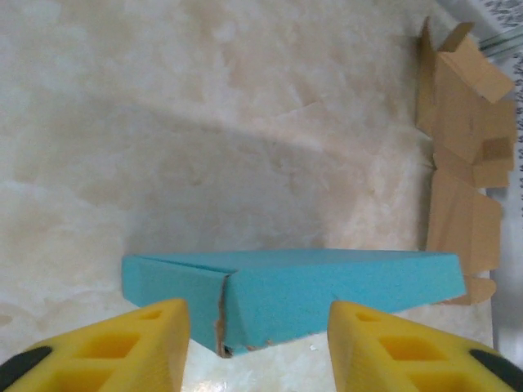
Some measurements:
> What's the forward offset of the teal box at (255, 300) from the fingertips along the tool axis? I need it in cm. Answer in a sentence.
Only counting the approach direction, the teal box at (255, 300) is forward of the fingertip plane by 2.3 centimeters.
